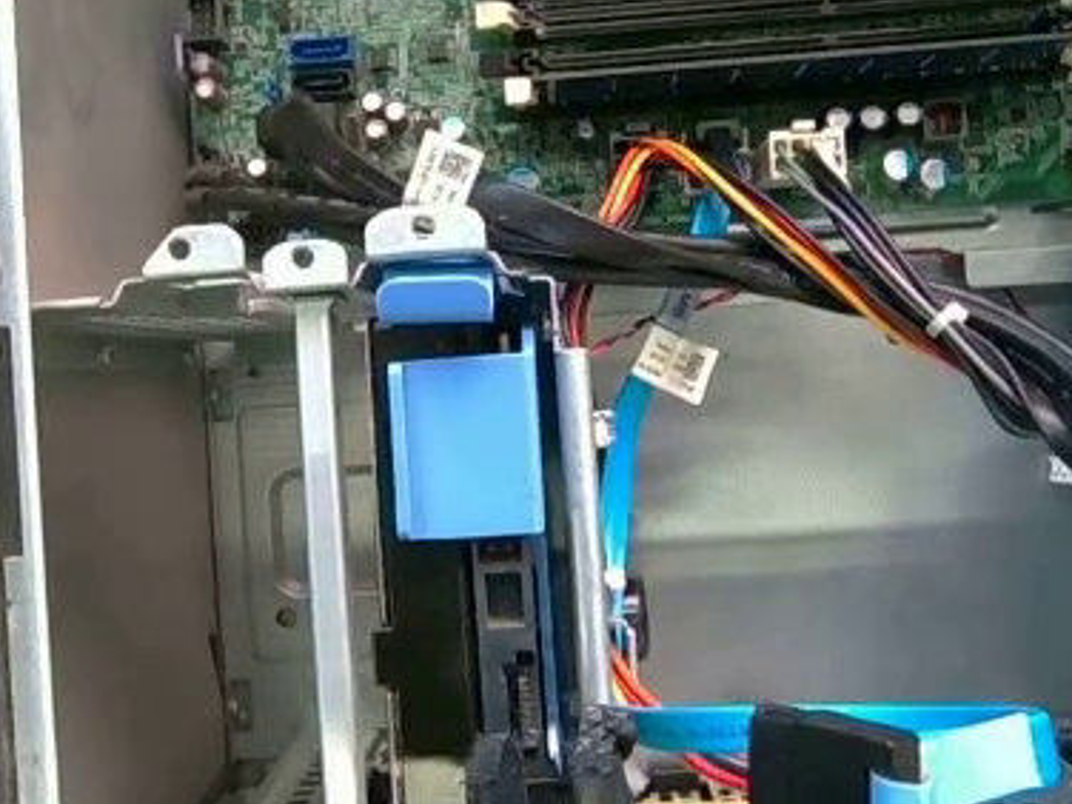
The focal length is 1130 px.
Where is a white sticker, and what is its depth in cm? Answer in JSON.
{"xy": [679, 366], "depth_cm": 26.2}
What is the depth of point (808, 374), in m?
0.316
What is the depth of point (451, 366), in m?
0.161
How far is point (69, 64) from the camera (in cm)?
22.9
